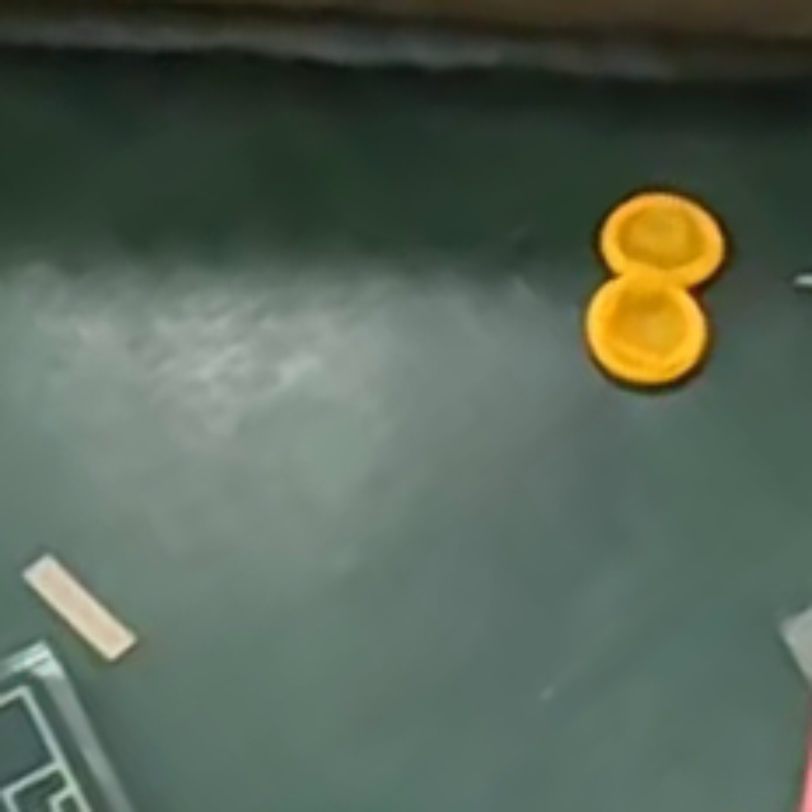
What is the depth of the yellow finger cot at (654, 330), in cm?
36.5
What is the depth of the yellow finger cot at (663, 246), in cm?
37.6
